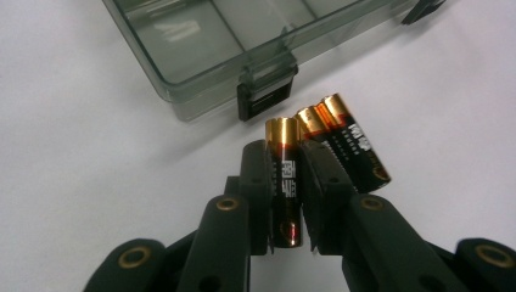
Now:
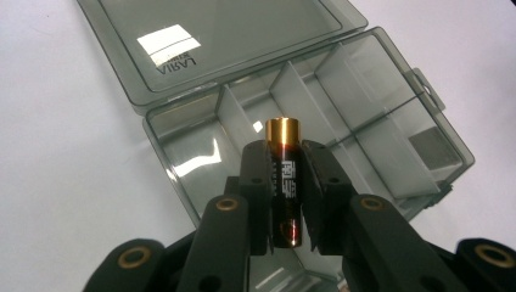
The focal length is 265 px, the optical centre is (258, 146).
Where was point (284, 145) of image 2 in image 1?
moved
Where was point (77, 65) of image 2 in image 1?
out of view
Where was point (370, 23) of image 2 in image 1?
out of view
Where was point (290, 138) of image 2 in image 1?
moved
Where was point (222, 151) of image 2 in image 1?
out of view
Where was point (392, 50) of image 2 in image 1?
out of view
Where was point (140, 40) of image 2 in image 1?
out of view
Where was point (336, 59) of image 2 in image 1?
out of view
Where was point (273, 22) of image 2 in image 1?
out of view
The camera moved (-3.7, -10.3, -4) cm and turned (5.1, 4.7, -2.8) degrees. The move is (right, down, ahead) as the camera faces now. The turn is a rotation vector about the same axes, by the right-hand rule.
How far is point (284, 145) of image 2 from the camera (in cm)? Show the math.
In image 1: it moved, so can't triangulate
Depth by eye ≈ 9.4 cm
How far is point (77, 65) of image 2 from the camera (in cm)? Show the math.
In image 1: out of view, so can't triangulate
Depth by eye ≈ 17.6 cm
